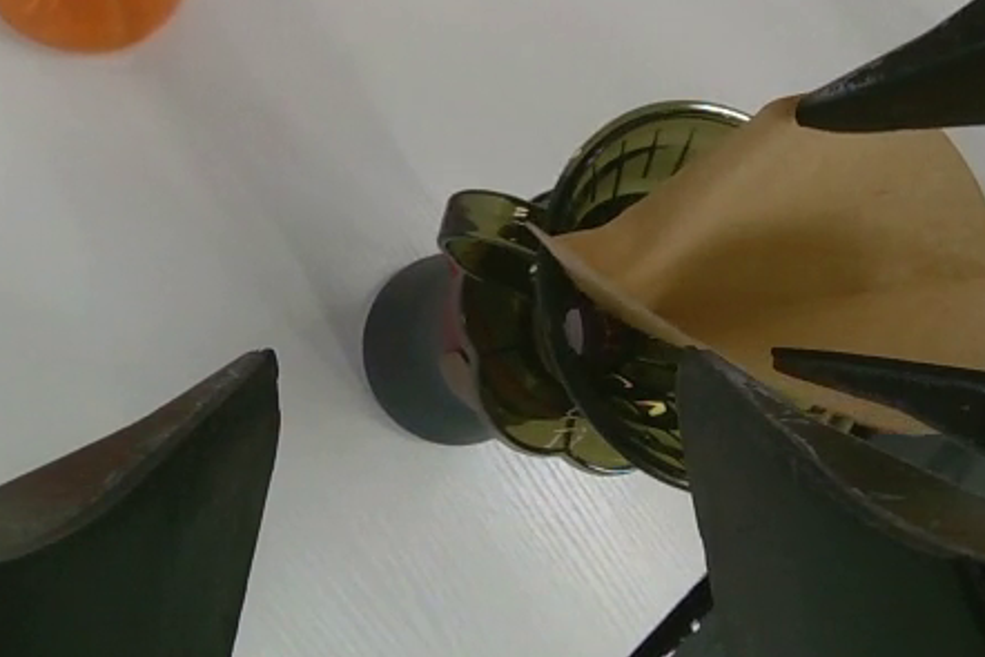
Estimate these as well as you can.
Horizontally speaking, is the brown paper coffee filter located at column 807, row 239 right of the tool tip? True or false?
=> True.
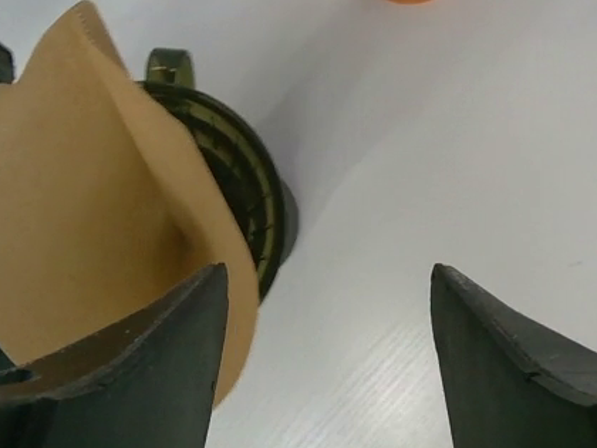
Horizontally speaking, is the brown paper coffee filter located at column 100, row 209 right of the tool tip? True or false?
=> False.
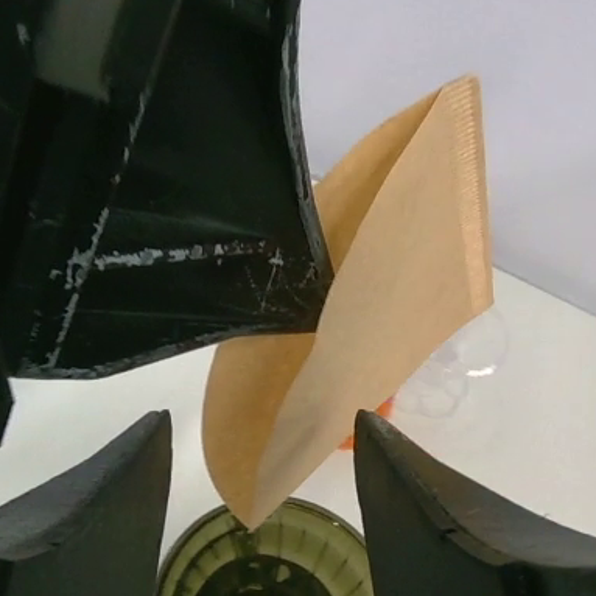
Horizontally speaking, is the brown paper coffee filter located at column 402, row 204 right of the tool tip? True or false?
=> True.
